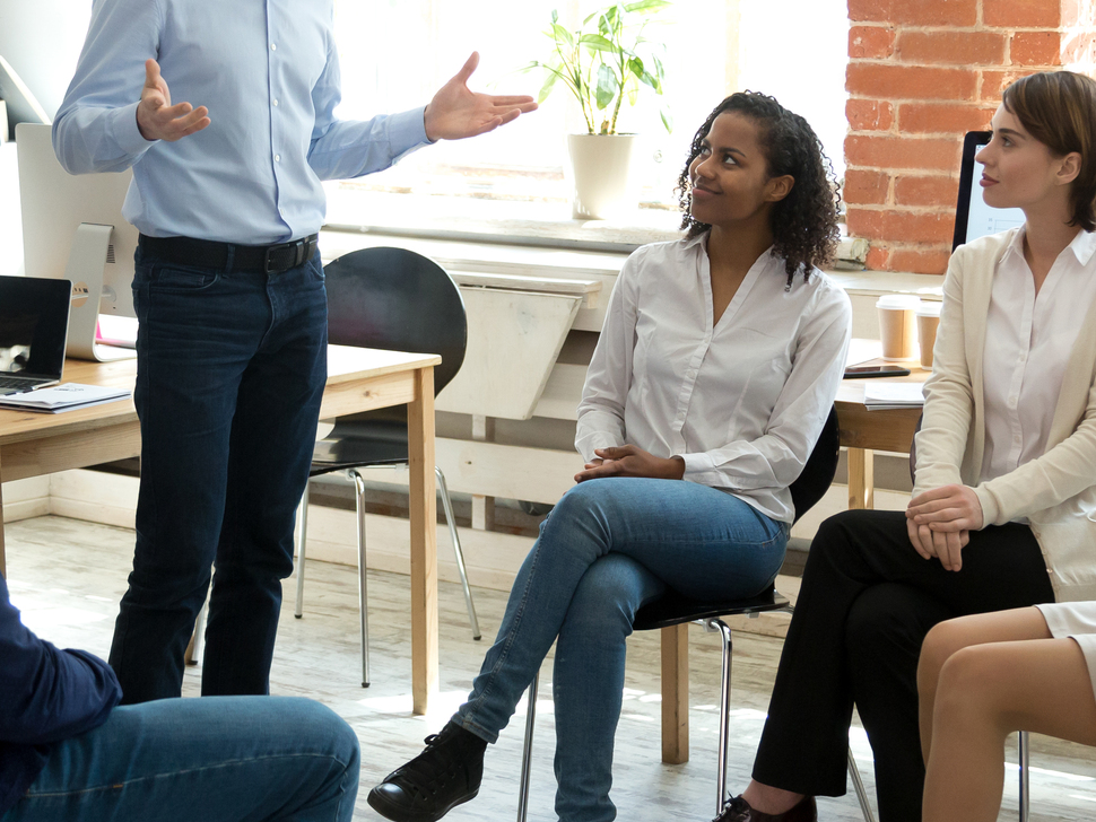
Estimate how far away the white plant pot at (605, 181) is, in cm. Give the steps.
Edge pixels: (600, 134), (600, 218)
True size: about 20.2 cm
Size in the image = 218 - 134 = 84 px
Focal length: about 1880 px
Distance from the camera = focal length * true size / size in the image = 1880 * 20.2 / 84 = 452.1 cm
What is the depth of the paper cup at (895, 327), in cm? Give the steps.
Edge pixels: (898, 293), (895, 360)
True size: about 11.9 cm
Size in the image = sqrt((898 - 895)^2 + (360 - 293)^2) = 67 px
Distance from the camera = focal length * true size / size in the image = 1880 * 11.9 / 67 = 333.9 cm
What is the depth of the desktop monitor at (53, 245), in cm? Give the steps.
Edge pixels: (21, 124), (127, 358)
True size: about 43.3 cm
Size in the image = sqrt((127 - 21)^2 + (358 - 124)^2) = 257 px
Distance from the camera = focal length * true size / size in the image = 1880 * 43.3 / 257 = 316.7 cm
